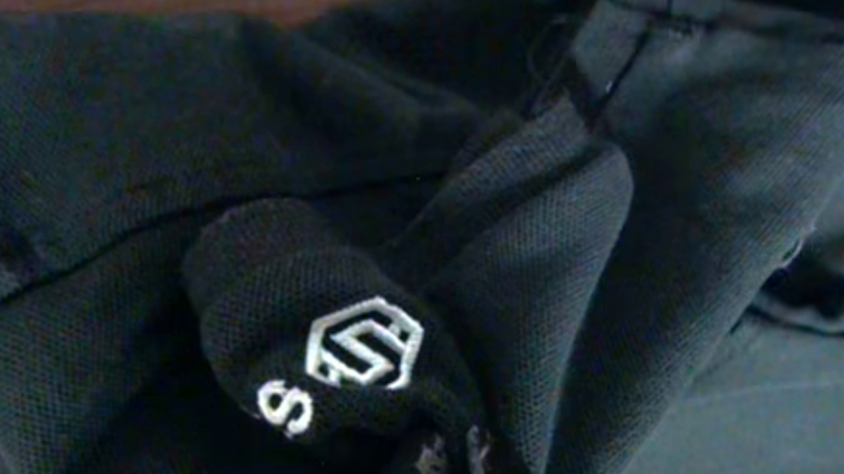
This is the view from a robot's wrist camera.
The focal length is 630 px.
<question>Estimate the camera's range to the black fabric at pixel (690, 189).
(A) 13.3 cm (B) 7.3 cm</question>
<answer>A</answer>
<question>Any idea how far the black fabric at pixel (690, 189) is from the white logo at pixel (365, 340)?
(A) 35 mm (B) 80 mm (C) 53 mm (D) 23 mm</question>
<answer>B</answer>
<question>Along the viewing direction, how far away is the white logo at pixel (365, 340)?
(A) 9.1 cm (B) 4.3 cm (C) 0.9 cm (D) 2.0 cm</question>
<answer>A</answer>
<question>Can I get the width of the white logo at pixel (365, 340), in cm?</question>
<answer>1.6 cm</answer>
